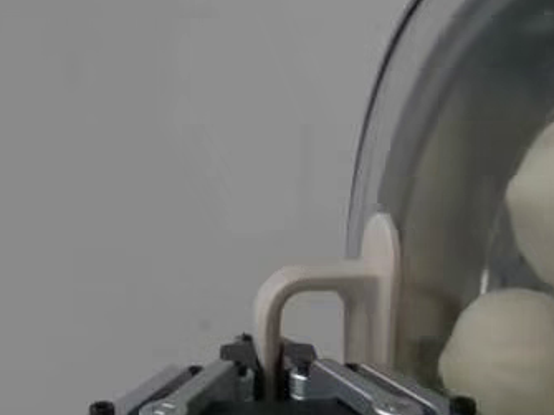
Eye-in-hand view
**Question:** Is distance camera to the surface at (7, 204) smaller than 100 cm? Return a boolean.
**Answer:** True

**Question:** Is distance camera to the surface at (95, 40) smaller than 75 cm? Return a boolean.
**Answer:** True

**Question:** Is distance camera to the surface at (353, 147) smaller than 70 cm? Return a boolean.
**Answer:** True

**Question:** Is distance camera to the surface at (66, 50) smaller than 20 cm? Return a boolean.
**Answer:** False

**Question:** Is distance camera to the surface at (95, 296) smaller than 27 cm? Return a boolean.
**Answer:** False

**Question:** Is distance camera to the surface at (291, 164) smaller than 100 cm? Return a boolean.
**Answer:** True

